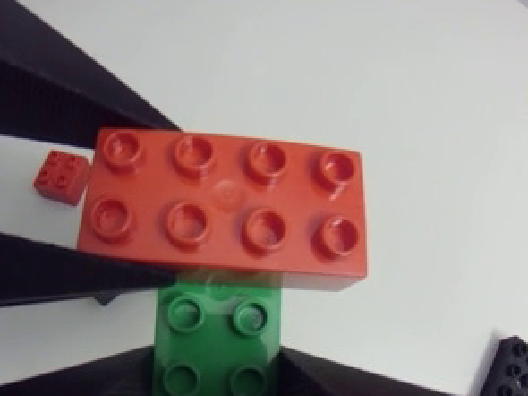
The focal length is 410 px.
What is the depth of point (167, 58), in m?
0.327
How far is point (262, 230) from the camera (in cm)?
8.4
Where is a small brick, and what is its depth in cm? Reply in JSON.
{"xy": [221, 350], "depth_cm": 9.7}
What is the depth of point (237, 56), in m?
0.326
